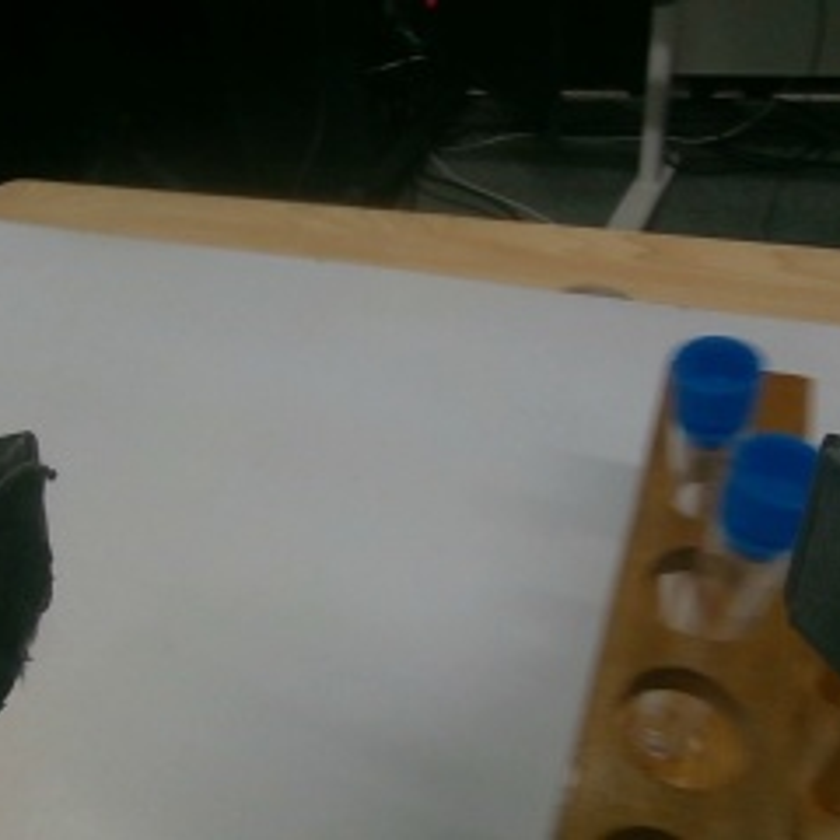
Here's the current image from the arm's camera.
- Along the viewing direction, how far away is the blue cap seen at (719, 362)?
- Around 5.7 in.
